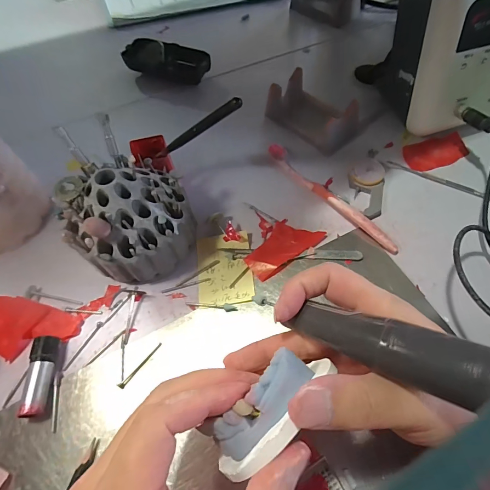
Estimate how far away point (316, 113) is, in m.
0.374
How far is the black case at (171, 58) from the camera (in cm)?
43.4
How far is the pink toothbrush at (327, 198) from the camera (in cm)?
34.5
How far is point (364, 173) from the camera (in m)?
0.357
